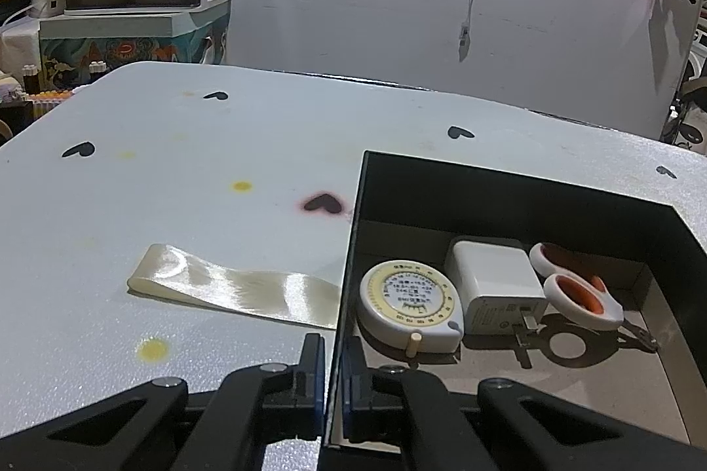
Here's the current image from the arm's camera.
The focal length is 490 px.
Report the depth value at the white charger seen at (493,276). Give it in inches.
9.6 inches

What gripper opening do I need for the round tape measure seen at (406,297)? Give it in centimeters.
5.1 centimeters

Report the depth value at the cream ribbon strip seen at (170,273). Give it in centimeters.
25.9 centimeters

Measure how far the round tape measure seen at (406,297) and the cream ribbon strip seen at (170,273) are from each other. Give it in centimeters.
12.8 centimeters

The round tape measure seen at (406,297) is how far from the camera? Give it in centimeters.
24.0 centimeters

